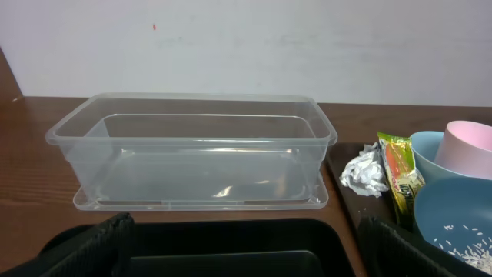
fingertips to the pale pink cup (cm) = 34.3
